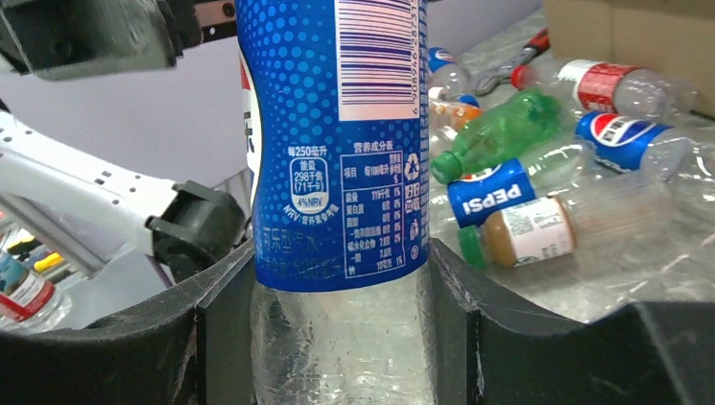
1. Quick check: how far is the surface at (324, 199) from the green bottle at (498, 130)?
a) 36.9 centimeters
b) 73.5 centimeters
a
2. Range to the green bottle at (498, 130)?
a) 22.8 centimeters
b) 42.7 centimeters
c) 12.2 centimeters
b
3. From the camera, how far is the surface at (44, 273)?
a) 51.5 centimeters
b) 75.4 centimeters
b
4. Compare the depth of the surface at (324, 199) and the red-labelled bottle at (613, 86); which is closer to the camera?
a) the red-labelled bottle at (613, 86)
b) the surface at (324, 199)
b
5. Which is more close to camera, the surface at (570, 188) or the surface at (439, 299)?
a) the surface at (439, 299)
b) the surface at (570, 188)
a
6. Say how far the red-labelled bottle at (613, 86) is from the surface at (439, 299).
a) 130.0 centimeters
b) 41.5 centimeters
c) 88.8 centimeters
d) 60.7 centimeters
b
